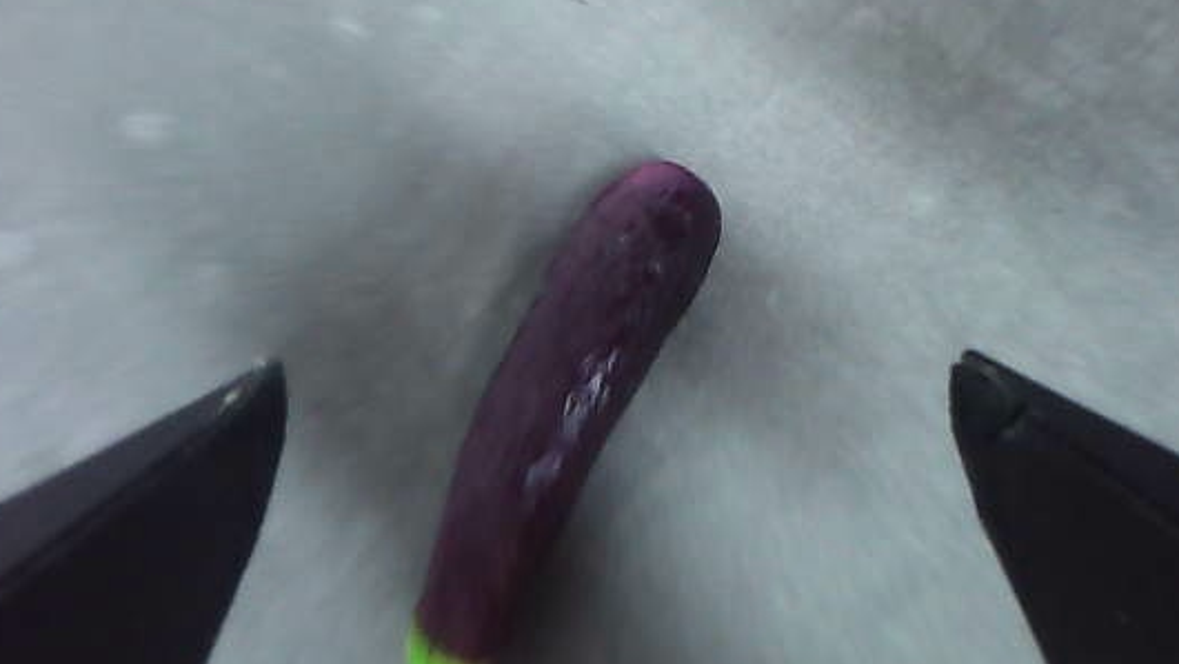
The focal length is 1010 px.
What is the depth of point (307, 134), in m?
0.37
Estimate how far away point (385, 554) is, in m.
0.31
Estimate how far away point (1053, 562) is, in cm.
10.8
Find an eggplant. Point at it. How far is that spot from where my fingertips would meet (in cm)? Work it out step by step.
Where the fingertips would meet: at (623, 389), depth ≈ 13.3 cm
Eggplant: at (622, 278), depth ≈ 29.0 cm
Forward = object depth - fingertip depth = 29.0 - 13.3 = 15.7 cm
Right of the fingertips ≈ 0.0 cm
Down from the fingertips ≈ 0.0 cm
Straight-line distance = √(forward² + right² + down²) = √(15.7² + 0.0² + 0.0²) = 15.7 cm
